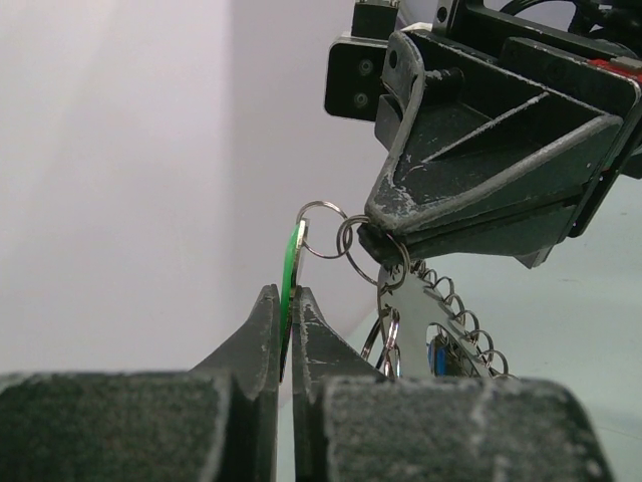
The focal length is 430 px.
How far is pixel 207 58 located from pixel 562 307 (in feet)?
2.038

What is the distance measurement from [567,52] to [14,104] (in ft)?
2.126

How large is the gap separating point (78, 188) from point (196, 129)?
0.642ft

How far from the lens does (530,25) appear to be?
0.167 m

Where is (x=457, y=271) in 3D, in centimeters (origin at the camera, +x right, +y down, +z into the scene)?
(23.2, 5.2, 75.1)

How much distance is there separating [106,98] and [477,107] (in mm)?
598

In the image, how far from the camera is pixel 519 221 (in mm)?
136

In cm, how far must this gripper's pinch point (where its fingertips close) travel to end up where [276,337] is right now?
5.1

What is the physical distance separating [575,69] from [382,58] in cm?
10.8

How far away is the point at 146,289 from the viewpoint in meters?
0.636

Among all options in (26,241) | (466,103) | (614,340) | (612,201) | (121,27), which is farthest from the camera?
(612,201)

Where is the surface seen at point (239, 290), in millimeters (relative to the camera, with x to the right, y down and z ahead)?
(-135, 81, 702)

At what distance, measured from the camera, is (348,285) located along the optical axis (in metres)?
0.797

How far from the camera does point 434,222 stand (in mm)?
113

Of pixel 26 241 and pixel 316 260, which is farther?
pixel 316 260

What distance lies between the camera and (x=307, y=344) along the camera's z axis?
9.3 cm

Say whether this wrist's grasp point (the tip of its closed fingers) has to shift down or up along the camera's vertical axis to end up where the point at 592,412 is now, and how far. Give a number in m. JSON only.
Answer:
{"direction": "down", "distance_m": 0.142}

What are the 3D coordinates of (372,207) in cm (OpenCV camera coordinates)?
(1.4, -0.9, 11.7)

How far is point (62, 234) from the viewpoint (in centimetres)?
58.2

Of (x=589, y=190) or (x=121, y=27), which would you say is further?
(x=121, y=27)

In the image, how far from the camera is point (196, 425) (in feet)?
0.105

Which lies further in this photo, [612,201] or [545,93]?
[612,201]

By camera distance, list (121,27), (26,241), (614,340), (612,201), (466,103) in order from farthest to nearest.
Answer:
(612,201) → (121,27) → (26,241) → (614,340) → (466,103)

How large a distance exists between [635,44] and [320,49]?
65.6 centimetres

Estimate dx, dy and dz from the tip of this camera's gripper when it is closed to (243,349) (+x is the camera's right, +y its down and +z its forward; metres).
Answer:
(-0.005, 0.003, -0.060)

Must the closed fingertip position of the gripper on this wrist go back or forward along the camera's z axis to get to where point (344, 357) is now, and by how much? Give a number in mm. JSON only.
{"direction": "back", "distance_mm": 62}

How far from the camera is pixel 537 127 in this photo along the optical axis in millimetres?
144
